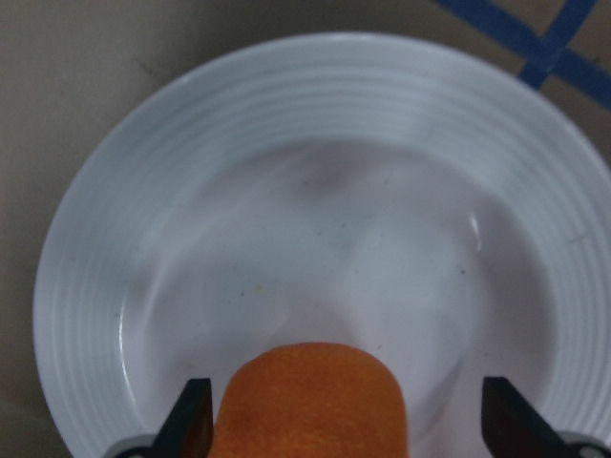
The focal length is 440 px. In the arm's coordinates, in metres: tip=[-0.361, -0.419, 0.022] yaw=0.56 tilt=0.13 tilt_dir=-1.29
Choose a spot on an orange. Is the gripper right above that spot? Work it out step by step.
Orange: pixel (306, 400)
Going straight down, the gripper lands at: (342, 389)
Offset right in the image ≈ -0.012 m
Offset up in the image ≈ 0.003 m
Image right, in the arm's axes = (cos(yaw), sin(yaw)) = (cos(0.56), sin(0.56)) = (0.847, 0.531)
Image up, in the arm's axes = (-sin(yaw), cos(yaw)) = (-0.531, 0.847)
Move = offset right × image right + offset up × image up = -0.012 × (0.847, 0.531) + 0.003 × (-0.531, 0.847) = (-0.012, -0.004) m
Target = tip + move = (-0.361, -0.419) + (-0.012, -0.004) = (-0.373, -0.423) m
Distance to move = √((-0.012)² + (-0.004)²) = 0.013 m
Lined up (within 0.02 m)? 0.013 < 0.02, so yes
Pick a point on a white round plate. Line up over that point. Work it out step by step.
White round plate: pixel (368, 191)
Going straight down, the gripper lands at: (342, 389)
Offset right in the image ≈ 0.011 m
Offset up in the image ≈ 0.069 m
Image right, in the arm's axes = (cos(yaw), sin(yaw)) = (cos(0.56), sin(0.56)) = (0.847, 0.531)
Image up, in the arm's axes = (-sin(yaw), cos(yaw)) = (-0.531, 0.847)
Move = offset right × image right + offset up × image up = 0.011 × (0.847, 0.531) + 0.069 × (-0.531, 0.847) = (-0.027, 0.064) m
Target = tip + move = (-0.361, -0.419) + (-0.027, 0.064) = (-0.388, -0.355) m
Distance to move = √((-0.027)² + 0.064²) = 0.069 m
Lined up before moving (within 0.02 m)? 0.069 ≥ 0.02, so no
